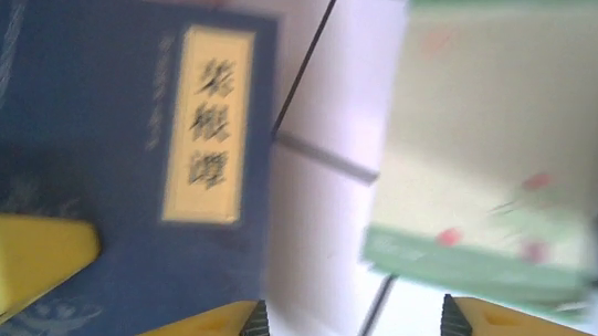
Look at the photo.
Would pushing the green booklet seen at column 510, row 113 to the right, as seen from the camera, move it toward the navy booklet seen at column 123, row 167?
No
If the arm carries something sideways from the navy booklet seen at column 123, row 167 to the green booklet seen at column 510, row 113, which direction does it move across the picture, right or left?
Right
